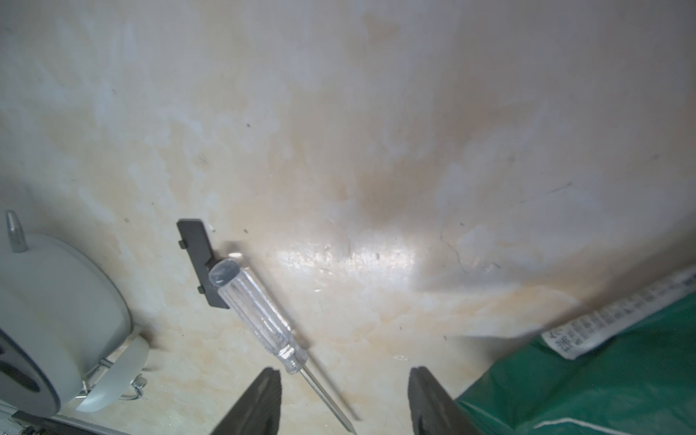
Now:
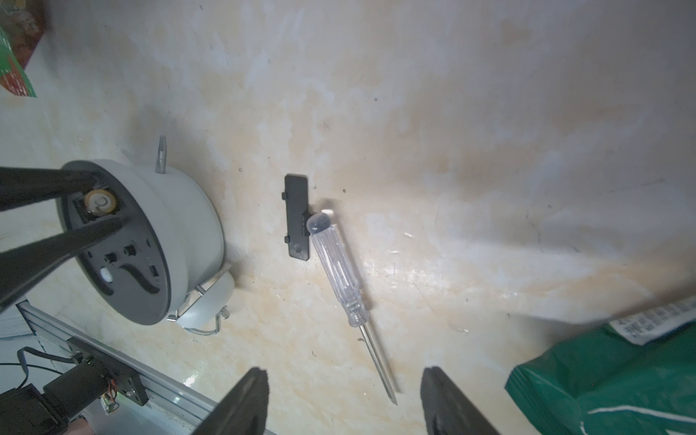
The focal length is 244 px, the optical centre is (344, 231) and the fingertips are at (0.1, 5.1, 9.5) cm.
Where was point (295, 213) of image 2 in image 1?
[199, 262]
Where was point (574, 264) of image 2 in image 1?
[498, 281]
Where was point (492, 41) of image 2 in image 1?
[358, 42]
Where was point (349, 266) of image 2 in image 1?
[275, 309]
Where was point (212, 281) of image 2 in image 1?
[121, 349]
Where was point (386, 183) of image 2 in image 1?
[287, 218]
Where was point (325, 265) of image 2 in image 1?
[243, 316]
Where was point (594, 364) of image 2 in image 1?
[531, 385]
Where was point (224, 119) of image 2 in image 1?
[87, 165]
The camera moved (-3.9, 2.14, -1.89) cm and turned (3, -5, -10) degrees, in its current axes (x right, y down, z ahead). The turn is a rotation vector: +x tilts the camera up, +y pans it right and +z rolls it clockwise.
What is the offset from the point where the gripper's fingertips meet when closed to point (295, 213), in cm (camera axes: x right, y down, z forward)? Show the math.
Same point in image 1: (199, 262)
Lens distortion: small
Without the rotation = (199, 262) rotated by (-3, 5, 10) degrees = (222, 250)
Disparity in x = 222 - 295 = -73 px
Pixels from centre = 222 - 344 = -122 px
Depth = (focal length * move right - pixels from centre * move ahead) / disparity = (244 * (-3.9) - (-122) * (-1.89)) / (-73) = (-951.6 - 230.58) / (-73) = -1182.18 / (-73) = 16.2 cm
Right of the camera = (x - centre x) * depth / focal length = (295 - 344) * 16.2 / 244 = -3.3 cm
Down from the camera = (y - centre y) * depth / focal length = (213 - 231) * 16.2 / 244 = -1.2 cm
Offset = (right, down, depth) - fingertips = (-3.3, -1.2, 16.2) - (0.1, 5.1, 9.5) = (-3.4, -6.3, 6.7) cm
Would the fingertips close on that exact spot? no
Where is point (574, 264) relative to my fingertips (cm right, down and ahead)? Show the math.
Same point in image 1: (498, 281)
Lens distortion: small
Without the rotation = (498, 281) rotated by (-3, 5, 10) degrees = (519, 328)
Disparity in y = 328 - 264 = 64 px
Pixels from centre = 328 - 231 = 97 px
Depth = (focal length * move down - pixels from centre * move ahead) / disparity = (244 * 2.14 - 97 * (-1.89)) / 64 = (522.16 - (-183.33)) / 64 = 705.49 / 64 = 11.0 cm
Right of the camera = (x - centre x) * depth / focal length = (574 - 344) * 11.0 / 244 = 10.4 cm
Down from the camera = (y - centre y) * depth / focal length = (264 - 231) * 11.0 / 244 = 1.5 cm
Offset = (right, down, depth) - fingertips = (10.4, 1.5, 11.0) - (0.1, 5.1, 9.5) = (10.3, -3.6, 1.5) cm
Would the fingertips close on that exact spot? no
